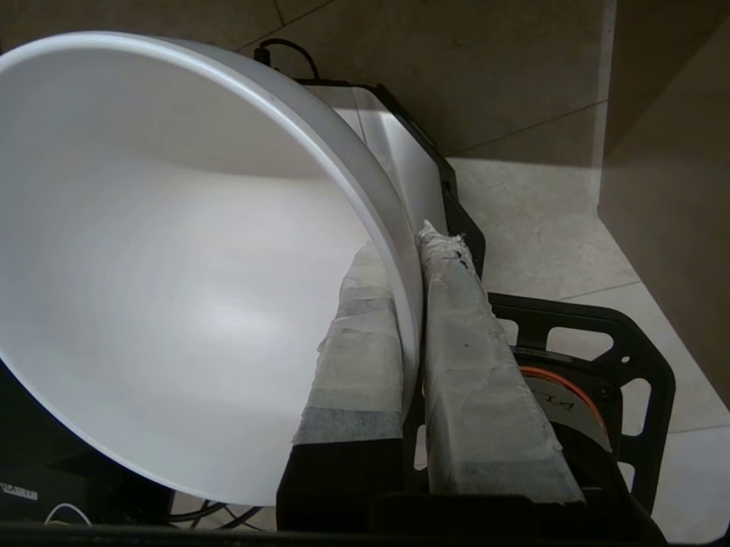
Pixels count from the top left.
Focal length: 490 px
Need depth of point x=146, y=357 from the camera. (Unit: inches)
About 6.3 in.
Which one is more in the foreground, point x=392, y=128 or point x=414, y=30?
Point x=392, y=128.
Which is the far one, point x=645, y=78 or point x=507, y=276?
Point x=507, y=276.
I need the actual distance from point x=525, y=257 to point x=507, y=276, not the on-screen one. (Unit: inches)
About 1.9 in.
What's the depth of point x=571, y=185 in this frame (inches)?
About 33.3 in.
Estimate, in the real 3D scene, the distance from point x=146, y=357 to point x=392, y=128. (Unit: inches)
About 22.5 in.
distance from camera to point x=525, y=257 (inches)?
About 35.9 in.
